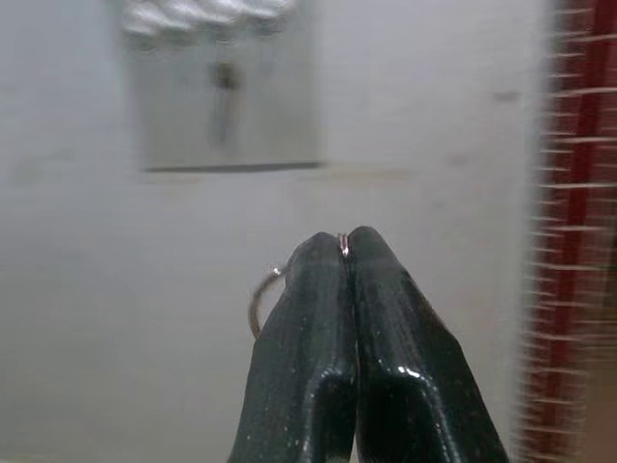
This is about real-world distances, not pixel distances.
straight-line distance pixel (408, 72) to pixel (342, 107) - 9 cm
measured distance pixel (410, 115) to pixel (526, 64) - 15 cm
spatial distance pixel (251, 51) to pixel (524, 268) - 48 cm
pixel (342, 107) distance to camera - 52 cm
